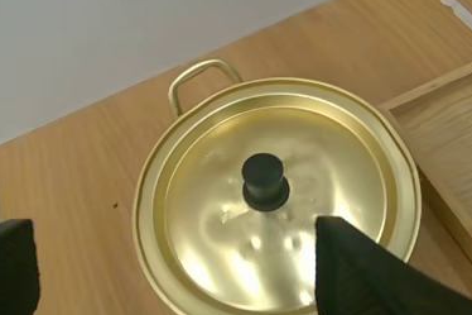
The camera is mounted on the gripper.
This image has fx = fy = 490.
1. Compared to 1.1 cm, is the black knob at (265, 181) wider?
yes
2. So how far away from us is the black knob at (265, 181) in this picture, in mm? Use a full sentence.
In camera coordinates, the black knob at (265, 181) has a depth of 267 mm.
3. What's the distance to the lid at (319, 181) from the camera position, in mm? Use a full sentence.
Seen from the camera, the lid at (319, 181) lies at a depth of 288 mm.
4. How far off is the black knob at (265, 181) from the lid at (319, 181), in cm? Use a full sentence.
The segment joining the lid at (319, 181) and the black knob at (265, 181) has a length of 4 cm.
